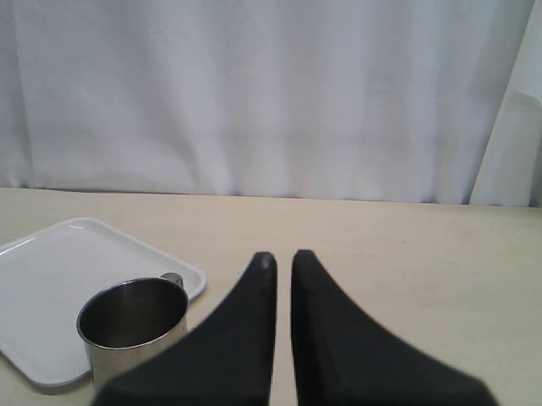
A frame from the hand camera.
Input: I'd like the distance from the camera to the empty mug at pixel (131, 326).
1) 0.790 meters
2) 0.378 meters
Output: 2)
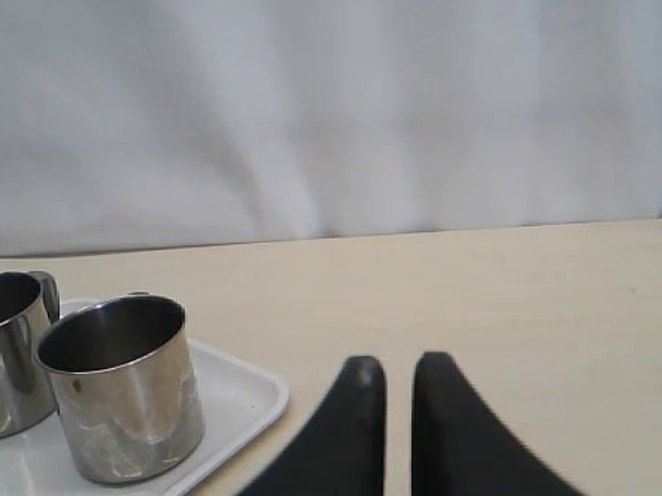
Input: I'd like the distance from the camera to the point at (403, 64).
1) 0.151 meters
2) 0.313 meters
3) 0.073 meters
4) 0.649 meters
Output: 4)
